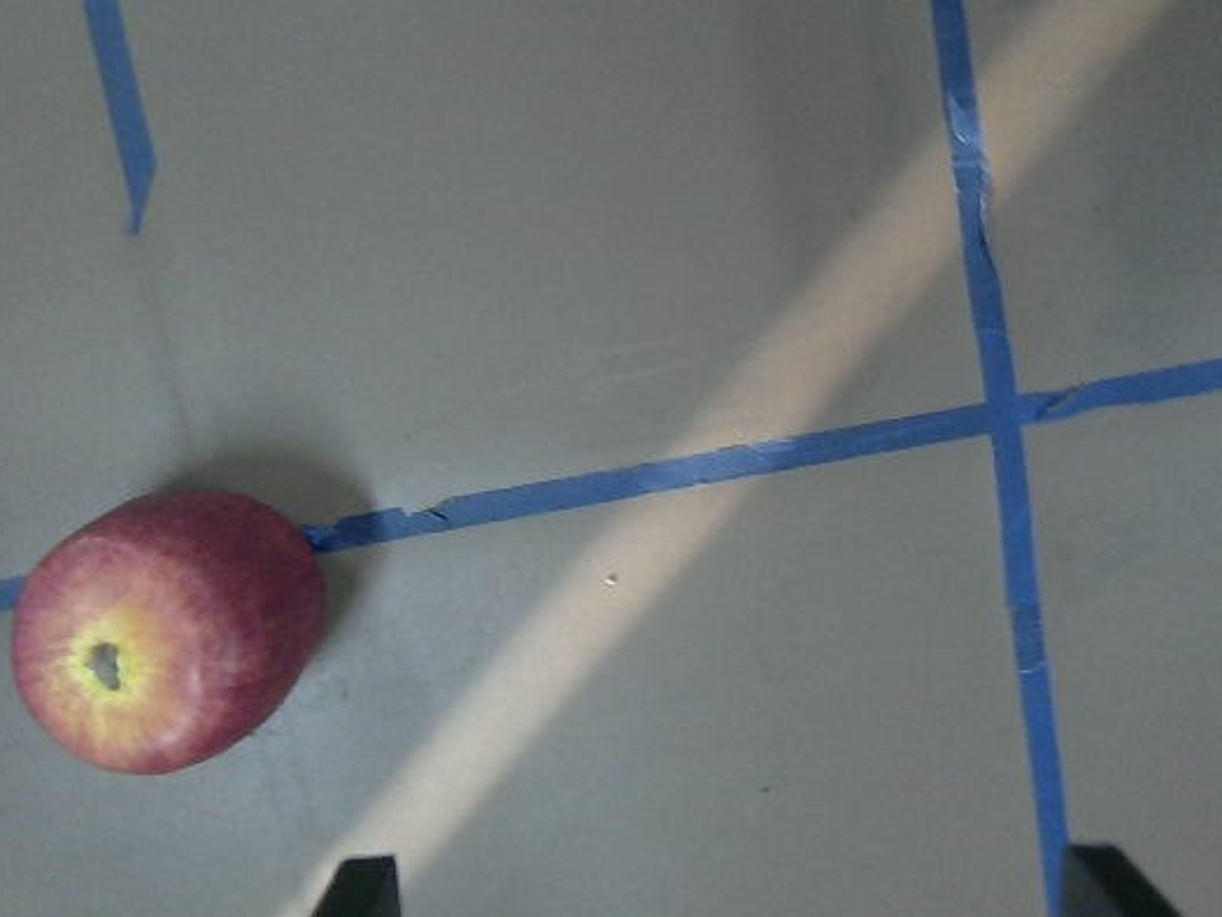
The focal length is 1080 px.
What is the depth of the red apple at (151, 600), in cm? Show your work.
Actual span ≈ 6.8 cm
Endpoints: (97, 520), (242, 737)
Span in the image = √((242 - 97)² + (737 - 520)²) = 261 px
Distance from the camera = focal length × actual span / span in the image = 1080 × 6.8 / 261 = 28.1 cm
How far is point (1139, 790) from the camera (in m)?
0.362
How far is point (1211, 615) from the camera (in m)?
0.351
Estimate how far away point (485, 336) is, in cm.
32.7
